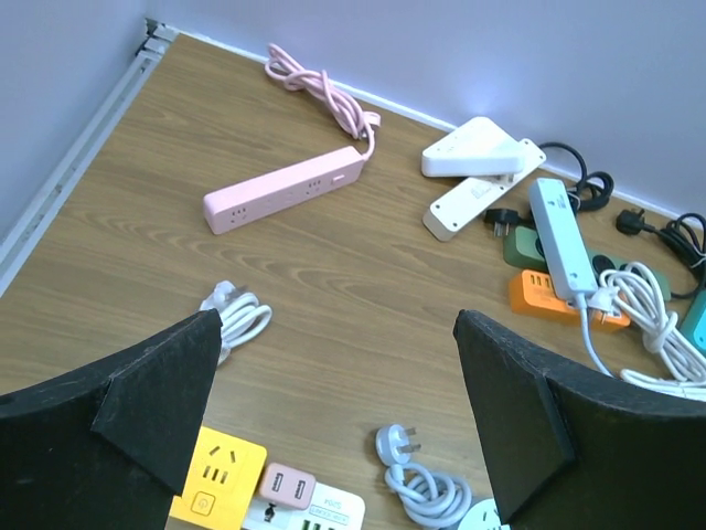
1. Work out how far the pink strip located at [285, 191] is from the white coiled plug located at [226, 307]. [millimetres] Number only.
154
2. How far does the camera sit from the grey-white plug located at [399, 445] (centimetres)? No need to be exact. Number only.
41
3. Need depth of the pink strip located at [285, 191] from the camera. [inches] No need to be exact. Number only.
19
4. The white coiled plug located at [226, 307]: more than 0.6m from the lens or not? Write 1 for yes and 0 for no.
0
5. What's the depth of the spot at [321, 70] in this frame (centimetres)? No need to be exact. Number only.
64
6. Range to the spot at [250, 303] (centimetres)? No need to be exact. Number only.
42
